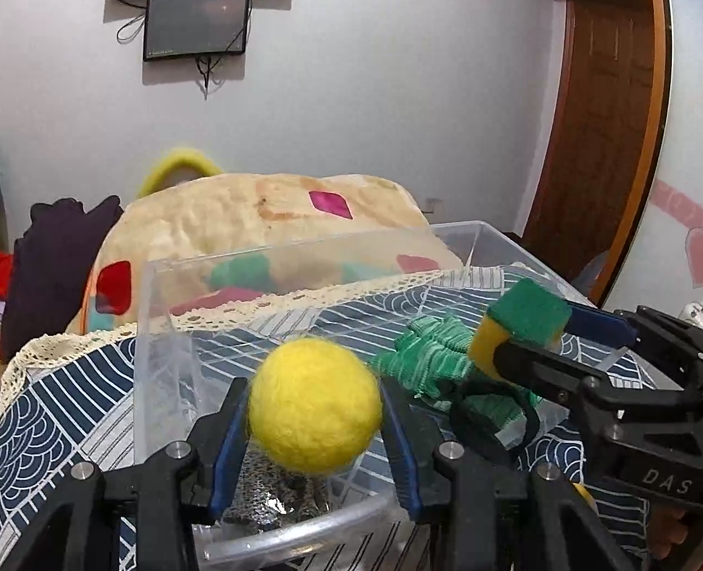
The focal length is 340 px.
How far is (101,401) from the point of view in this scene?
165 millimetres

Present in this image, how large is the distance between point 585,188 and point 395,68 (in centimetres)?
131.7

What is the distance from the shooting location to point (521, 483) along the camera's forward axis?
0.067 m

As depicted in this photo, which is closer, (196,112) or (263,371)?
(263,371)

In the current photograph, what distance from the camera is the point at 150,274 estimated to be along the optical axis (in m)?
0.160

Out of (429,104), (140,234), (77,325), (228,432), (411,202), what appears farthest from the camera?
(429,104)

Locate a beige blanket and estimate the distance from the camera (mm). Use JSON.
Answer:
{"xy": [274, 216], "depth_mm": 599}

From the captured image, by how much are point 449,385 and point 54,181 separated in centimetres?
159.4

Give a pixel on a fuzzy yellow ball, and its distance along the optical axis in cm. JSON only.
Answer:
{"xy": [315, 405], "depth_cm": 9.4}

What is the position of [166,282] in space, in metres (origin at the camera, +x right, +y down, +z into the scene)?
(-0.106, -0.003, 0.174)

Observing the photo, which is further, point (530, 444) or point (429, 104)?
point (429, 104)

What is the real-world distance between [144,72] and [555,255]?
2.445 meters

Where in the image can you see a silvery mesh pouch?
(271, 492)

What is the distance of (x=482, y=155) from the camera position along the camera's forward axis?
1.791m

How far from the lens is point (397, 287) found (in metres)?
0.276

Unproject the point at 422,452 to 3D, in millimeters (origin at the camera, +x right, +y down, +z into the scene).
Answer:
(19, 41, 76)

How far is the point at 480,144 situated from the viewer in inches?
68.60

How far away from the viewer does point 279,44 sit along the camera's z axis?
1.088 m

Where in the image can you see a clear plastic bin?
[295, 530]

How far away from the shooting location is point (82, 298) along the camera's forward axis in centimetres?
42.8

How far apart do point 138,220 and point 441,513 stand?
0.656 metres

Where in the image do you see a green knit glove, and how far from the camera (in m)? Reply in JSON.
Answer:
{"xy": [433, 356], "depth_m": 0.192}
